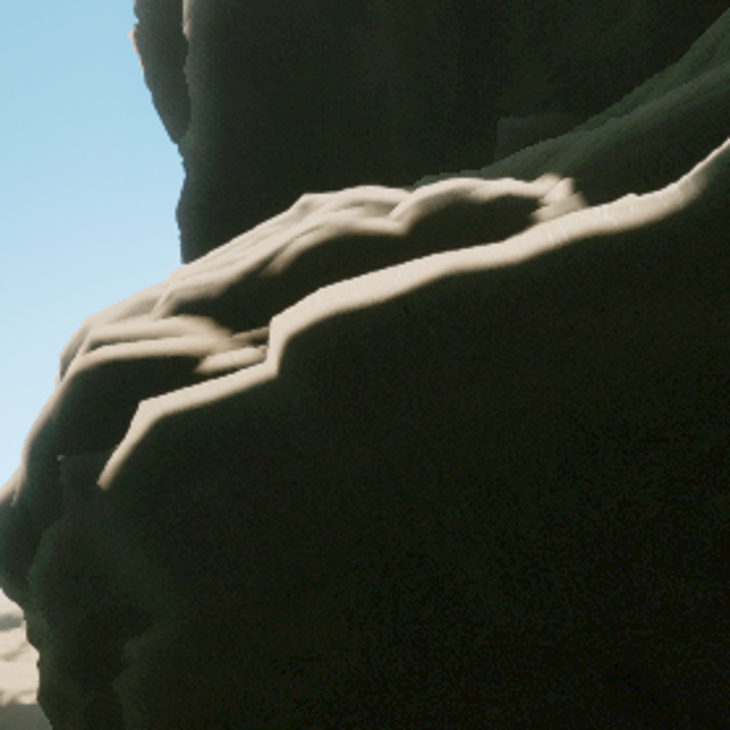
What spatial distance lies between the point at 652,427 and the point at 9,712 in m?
52.0

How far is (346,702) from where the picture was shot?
6.91 meters

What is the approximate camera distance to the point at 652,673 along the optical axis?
6.84 meters

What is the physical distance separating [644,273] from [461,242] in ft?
12.8

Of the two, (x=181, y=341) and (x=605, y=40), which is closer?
(x=181, y=341)

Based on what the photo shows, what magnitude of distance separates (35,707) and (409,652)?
49490 mm

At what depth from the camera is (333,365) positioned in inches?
268

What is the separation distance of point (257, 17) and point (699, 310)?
2271 cm

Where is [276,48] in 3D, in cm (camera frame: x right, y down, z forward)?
(-250, -881, 2606)

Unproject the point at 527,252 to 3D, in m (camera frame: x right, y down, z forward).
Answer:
(1.14, -0.74, 6.03)

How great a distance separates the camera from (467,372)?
21.2ft

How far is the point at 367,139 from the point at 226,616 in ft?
70.1

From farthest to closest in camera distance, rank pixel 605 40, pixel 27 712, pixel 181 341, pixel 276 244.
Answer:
pixel 27 712 → pixel 605 40 → pixel 276 244 → pixel 181 341

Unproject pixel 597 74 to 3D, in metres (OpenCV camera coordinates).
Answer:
(5.75, -6.90, 21.82)

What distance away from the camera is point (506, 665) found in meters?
6.68

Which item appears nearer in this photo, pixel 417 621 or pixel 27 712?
pixel 417 621

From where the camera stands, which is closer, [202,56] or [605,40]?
[605,40]

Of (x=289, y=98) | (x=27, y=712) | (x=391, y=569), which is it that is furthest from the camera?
(x=27, y=712)

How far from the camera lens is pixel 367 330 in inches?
262

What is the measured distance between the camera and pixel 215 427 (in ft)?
24.8

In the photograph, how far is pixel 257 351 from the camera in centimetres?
877

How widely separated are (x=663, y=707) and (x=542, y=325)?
3.71m

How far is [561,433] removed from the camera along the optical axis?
6.48 metres
